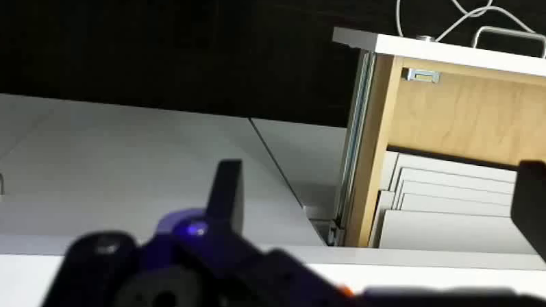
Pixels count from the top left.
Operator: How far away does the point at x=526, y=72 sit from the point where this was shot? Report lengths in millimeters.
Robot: 591mm
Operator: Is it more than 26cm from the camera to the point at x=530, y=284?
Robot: Yes
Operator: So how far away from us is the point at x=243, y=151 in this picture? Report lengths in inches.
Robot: 38.4in
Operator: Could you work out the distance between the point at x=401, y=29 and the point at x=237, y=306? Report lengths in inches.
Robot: 54.5in
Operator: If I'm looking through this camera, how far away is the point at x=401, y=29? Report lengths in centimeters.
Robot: 137.7cm
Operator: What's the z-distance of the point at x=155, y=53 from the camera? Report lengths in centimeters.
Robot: 125.0cm
